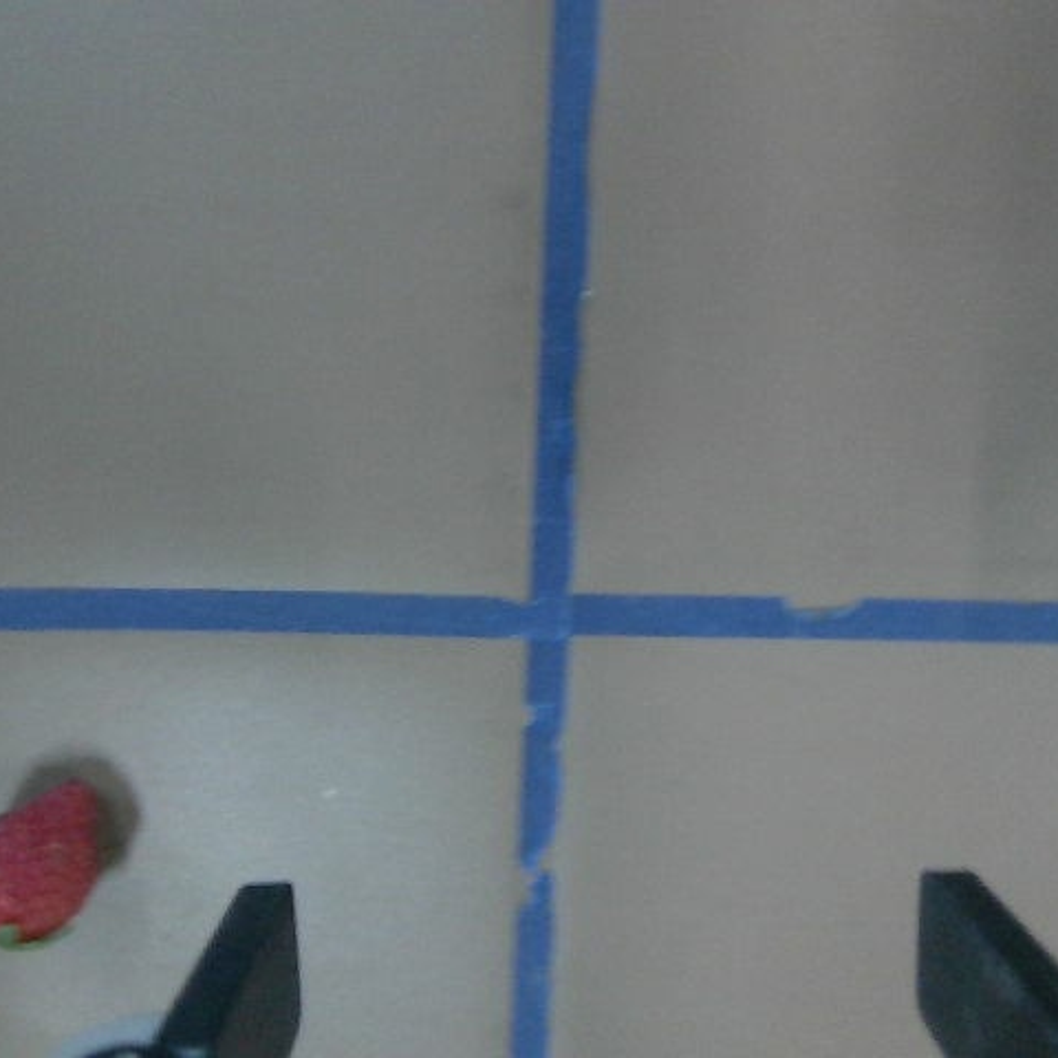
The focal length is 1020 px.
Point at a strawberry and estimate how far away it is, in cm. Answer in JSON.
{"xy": [23, 880], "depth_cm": 22.1}
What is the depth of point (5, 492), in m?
0.232
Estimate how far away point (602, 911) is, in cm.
24.9
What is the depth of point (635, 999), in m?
0.253
